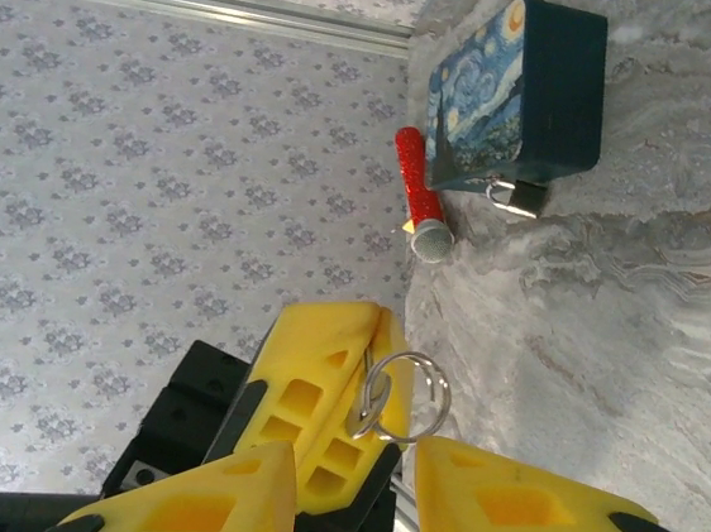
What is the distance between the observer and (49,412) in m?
0.66

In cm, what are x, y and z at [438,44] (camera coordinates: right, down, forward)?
(11.7, -31.3, 70.3)

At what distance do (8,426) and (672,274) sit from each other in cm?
77.2

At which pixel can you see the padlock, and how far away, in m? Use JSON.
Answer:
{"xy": [516, 197], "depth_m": 0.453}

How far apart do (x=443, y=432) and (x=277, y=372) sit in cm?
52.3

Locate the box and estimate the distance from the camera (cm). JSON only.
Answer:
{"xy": [520, 87], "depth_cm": 37.1}

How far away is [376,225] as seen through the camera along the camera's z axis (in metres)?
0.82

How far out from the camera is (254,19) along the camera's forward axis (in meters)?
0.79

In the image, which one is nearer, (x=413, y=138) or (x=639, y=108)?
(x=639, y=108)

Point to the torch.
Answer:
(419, 195)

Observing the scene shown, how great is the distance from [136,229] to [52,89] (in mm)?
236

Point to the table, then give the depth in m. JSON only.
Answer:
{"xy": [602, 354], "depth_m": 0.373}

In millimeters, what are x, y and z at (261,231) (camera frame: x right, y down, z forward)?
(-146, -53, 768)

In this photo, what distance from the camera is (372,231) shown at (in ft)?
2.68

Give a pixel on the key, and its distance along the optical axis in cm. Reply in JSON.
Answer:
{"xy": [362, 411], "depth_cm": 13.9}

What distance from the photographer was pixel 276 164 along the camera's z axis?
2.590 ft

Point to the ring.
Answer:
(406, 399)

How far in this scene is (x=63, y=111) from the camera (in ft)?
2.34

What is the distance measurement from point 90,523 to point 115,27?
33.78 inches

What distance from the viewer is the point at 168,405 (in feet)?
0.59

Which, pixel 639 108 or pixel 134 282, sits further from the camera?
pixel 134 282

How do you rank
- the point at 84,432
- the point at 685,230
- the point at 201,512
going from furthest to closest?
the point at 84,432 > the point at 685,230 > the point at 201,512

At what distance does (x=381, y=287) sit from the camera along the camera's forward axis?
2.652 feet
